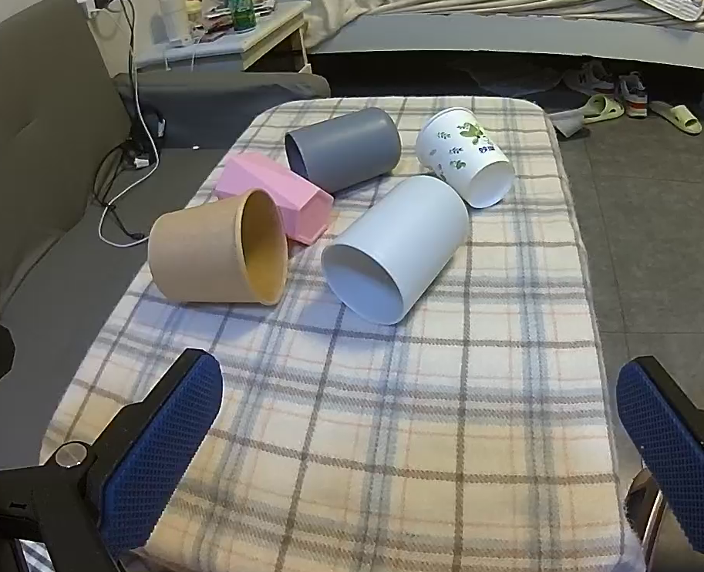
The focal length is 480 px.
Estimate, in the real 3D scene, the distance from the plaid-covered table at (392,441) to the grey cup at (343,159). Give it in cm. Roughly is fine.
about 26 cm
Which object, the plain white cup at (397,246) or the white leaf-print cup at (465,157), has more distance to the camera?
the white leaf-print cup
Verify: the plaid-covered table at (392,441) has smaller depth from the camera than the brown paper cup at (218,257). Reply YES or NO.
YES
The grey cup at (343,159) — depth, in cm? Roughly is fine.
about 43 cm
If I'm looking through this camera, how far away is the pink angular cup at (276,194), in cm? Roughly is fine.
about 39 cm
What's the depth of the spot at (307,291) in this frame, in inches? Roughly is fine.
about 15 in
